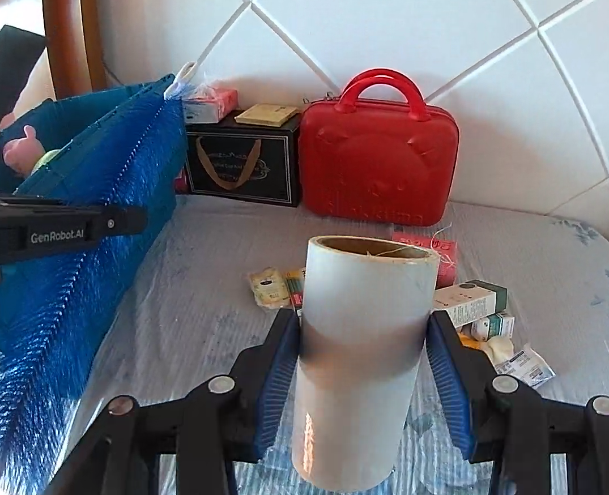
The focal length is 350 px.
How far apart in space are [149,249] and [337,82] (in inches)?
20.99

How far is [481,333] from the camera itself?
0.463 metres

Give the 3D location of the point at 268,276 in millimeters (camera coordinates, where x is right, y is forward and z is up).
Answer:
(-62, 586, -48)

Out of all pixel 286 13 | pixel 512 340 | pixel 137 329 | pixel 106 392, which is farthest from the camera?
pixel 286 13

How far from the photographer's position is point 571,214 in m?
0.706

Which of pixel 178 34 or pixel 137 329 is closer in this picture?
pixel 137 329

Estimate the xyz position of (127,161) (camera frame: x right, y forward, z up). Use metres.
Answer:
(-0.286, 0.489, 0.130)

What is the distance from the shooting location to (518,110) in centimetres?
60.0

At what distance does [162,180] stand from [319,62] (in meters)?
0.402

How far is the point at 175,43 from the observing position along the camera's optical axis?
0.705 m

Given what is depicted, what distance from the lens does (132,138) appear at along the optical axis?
0.497m

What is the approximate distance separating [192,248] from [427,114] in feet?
1.704

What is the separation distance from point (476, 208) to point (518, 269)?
0.211 m

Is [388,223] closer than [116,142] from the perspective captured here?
No

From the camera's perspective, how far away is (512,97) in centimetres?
58.6

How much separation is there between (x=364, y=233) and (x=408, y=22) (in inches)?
17.43

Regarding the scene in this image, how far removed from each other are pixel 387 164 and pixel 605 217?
66.5 centimetres

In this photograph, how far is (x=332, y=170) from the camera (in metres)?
0.634

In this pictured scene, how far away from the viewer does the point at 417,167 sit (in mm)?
586

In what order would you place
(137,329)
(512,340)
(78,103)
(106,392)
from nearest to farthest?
(106,392) < (512,340) < (137,329) < (78,103)

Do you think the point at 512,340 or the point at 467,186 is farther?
the point at 467,186

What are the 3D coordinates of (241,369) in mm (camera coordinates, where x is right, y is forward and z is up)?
(-18, 88, -32)

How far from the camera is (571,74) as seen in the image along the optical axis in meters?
0.501
